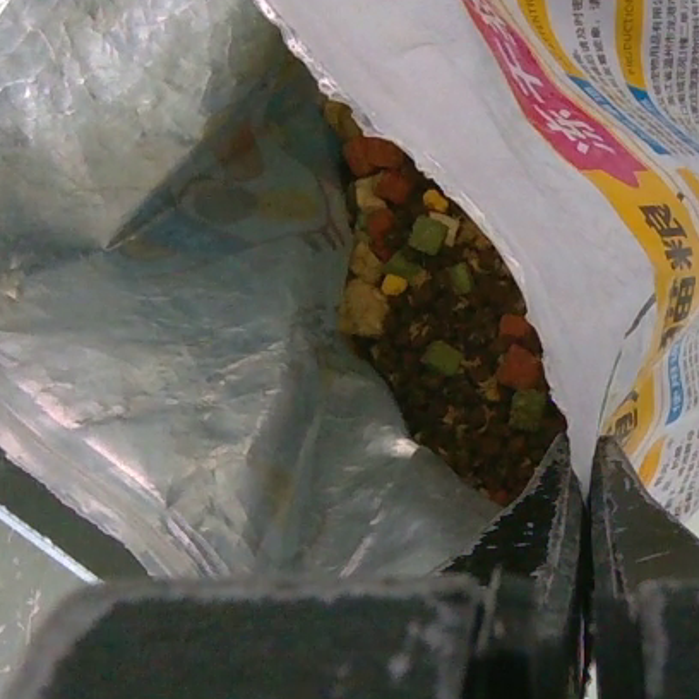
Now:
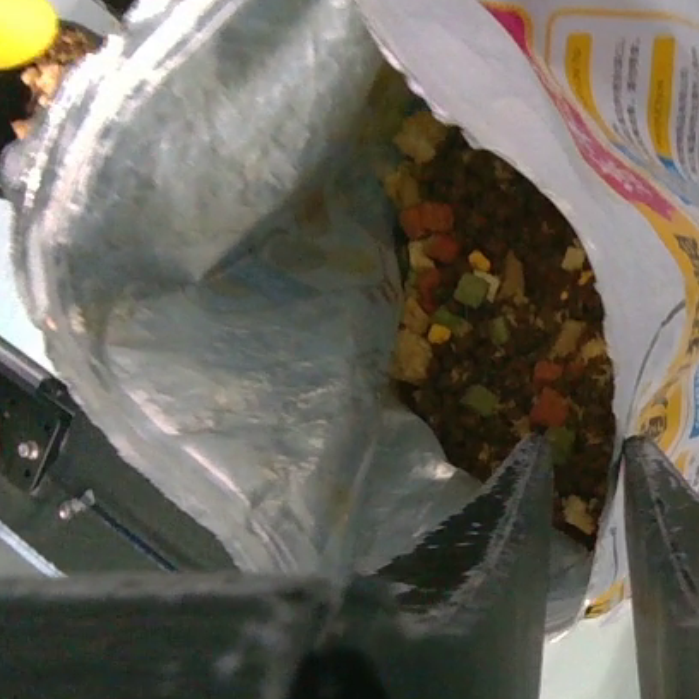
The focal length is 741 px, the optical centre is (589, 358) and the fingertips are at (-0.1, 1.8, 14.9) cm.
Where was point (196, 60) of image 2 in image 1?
out of view
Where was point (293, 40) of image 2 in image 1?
out of view
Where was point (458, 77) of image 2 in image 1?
[354, 27]
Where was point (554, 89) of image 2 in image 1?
[493, 20]
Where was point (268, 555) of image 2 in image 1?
[190, 559]
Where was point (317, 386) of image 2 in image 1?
[250, 353]
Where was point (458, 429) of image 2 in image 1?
[420, 390]
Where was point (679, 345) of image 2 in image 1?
[649, 345]
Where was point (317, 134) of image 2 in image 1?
[222, 72]
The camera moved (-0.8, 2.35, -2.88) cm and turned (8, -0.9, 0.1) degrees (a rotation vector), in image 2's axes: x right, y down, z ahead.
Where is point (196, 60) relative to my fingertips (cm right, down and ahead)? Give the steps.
In image 1: out of view, so can't triangulate
Estimated depth ~ 19.9 cm
Right of the camera ~ -10.7 cm
Down from the camera ~ -8.1 cm
Offset = (right, down, depth) - fingertips = (-10.7, -8.1, 19.9) - (-0.1, 1.8, 14.9) = (-10.6, -9.9, 5.0) cm
Between the fingers? no
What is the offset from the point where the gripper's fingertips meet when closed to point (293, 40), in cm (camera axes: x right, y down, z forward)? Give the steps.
In image 1: out of view, so can't triangulate
Estimated depth ~ 21.1 cm
Right of the camera ~ -8.5 cm
Down from the camera ~ -9.2 cm
Offset = (right, down, depth) - fingertips = (-8.5, -9.2, 21.1) - (-0.1, 1.8, 14.9) = (-8.4, -11.0, 6.2) cm
Between the fingers? no
